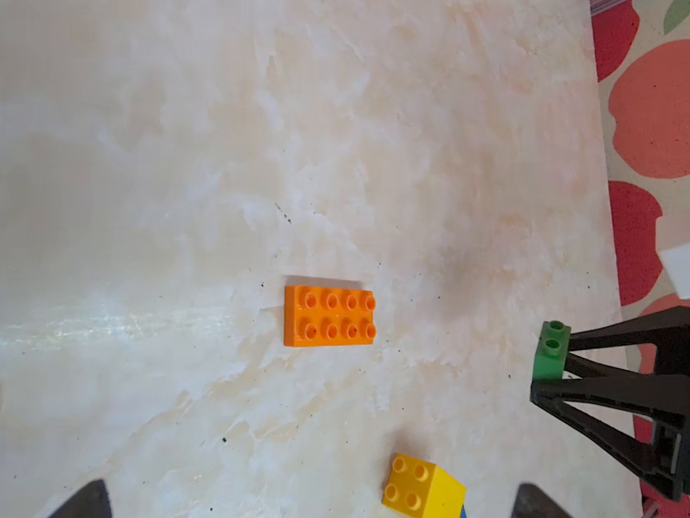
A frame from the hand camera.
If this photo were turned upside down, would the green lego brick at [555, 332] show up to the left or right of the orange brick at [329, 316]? left
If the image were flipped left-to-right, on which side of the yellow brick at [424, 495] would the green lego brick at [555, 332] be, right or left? left
